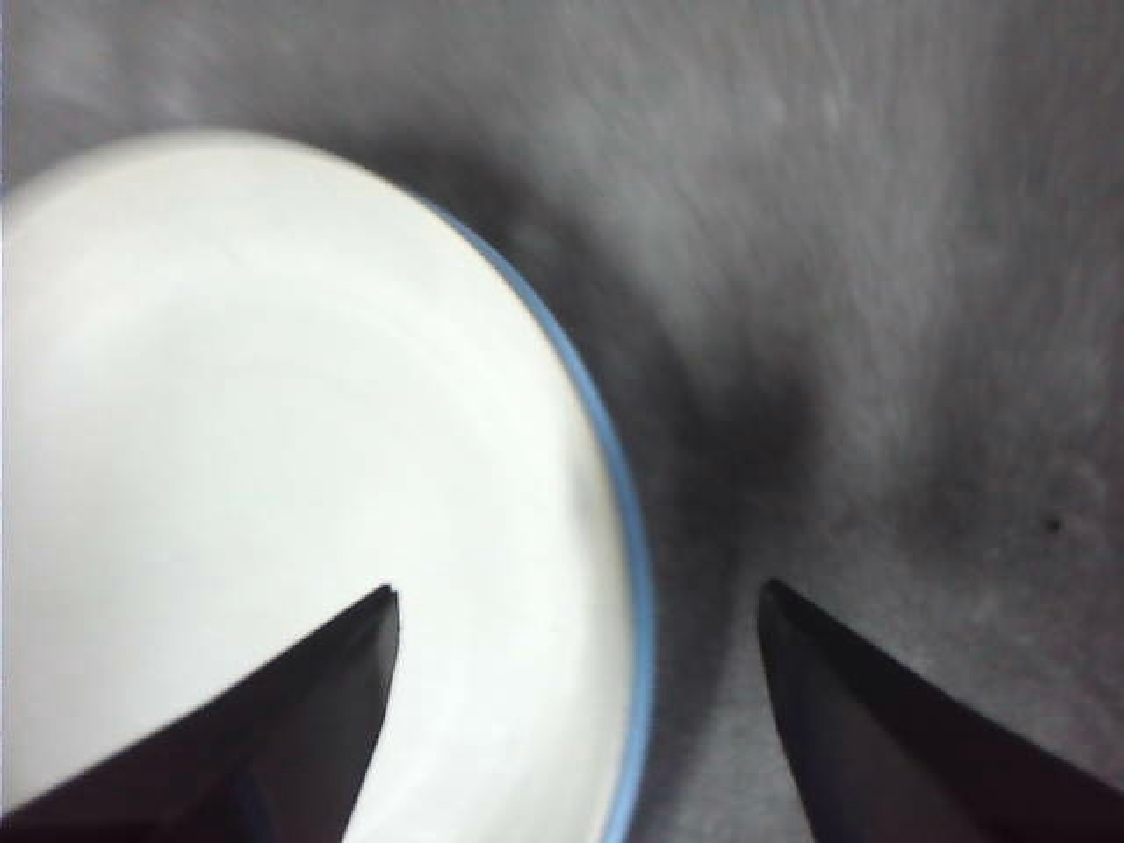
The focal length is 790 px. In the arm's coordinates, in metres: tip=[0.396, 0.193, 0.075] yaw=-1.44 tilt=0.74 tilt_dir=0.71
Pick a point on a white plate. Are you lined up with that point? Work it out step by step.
White plate: pixel (264, 439)
Spot straight below the gripper: (621, 609)
Offset right in the picture ≈ -0.100 m
Offset up in the picture ≈ 0.039 m
Picture right, in the arm's axes = (cos(yaw), sin(yaw)) = (cos(-1.44), sin(-1.44)) = (0.130, -0.991)
Picture up, in the arm's axes = (-sin(yaw), cos(yaw)) = (0.991, 0.130)
Move = offset right * picture right + offset up * picture up = -0.100 * (0.130, -0.991) + 0.039 * (0.991, 0.130) = (0.026, 0.104) m
Goal = tip + move = (0.396, 0.193) + (0.026, 0.104) = (0.422, 0.297) m
Distance to move = sqrt(0.026^2 + 0.104^2) = 0.107 m
Lined up (within 0.02 m)? 0.107 >= 0.02, so no
